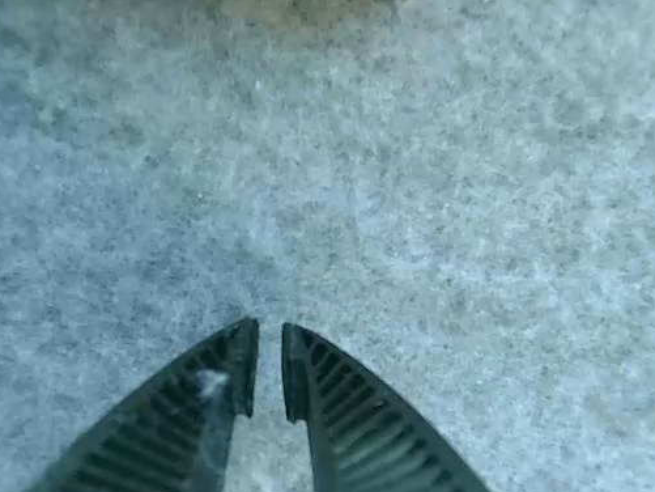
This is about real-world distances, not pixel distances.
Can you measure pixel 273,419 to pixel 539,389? 6.3 cm.
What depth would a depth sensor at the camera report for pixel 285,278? 13.4 cm.
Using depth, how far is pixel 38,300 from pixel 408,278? 8.2 cm.
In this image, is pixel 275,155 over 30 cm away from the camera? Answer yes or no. No.
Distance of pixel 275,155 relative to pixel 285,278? 2.9 cm.
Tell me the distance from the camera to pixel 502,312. 14.1 cm.
